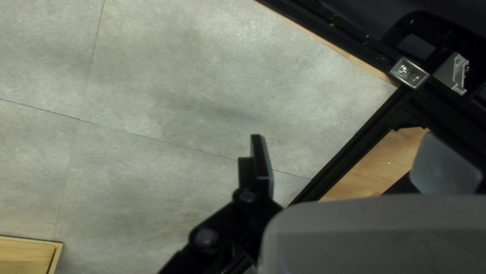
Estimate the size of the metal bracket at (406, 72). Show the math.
Actual size ≈ 3.4 cm
Endpoints: (395, 64), (422, 83)
Size in the image = √((422 - 395)² + (83 - 64)²) = 33 px
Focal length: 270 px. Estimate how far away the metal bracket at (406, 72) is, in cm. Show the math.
Distance from the camera = focal length × actual size / size in the image = 270 × 3.4 / 33 = 27.8 cm
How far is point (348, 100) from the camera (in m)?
0.308
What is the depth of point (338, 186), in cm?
41.7
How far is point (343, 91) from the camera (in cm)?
29.9
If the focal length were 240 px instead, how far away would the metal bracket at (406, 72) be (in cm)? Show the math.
Distance from the camera = focal length × actual size / size in the image = 240 × 3.4 / 33 = 24.7 cm
